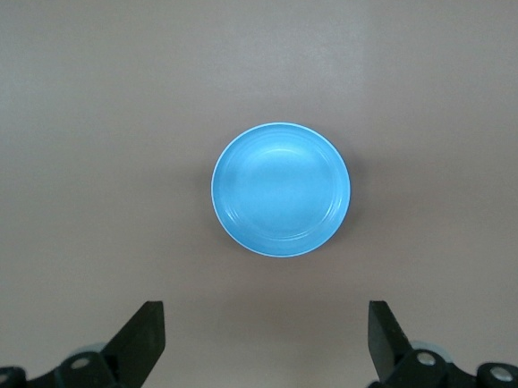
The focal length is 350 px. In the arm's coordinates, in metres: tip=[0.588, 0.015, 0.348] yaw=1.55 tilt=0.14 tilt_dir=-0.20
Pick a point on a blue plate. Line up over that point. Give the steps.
Blue plate: at (281, 182)
Where the gripper would land: (288, 164)
Gap right in the picture: about -0.010 m
Gap up in the picture: about -0.027 m
Picture right, in the arm's axes = (cos(yaw), sin(yaw)) = (cos(1.55), sin(1.55)) = (0.021, 1.000)
Picture up, in the arm's axes = (-sin(yaw), cos(yaw)) = (-1.000, 0.021)
Move = gap right * picture right + gap up * picture up = -0.010 * (0.021, 1.000) + (-0.027) * (-1.000, 0.021) = (0.027, -0.011) m
New position = tip + move = (0.588, 0.015) + (0.027, -0.011) = (0.615, 0.004) m
Length of the move = sqrt(0.027^2 + (-0.011)^2) = 0.029 m
Lined up already (within 0.02 m)? 0.029 >= 0.02, so no
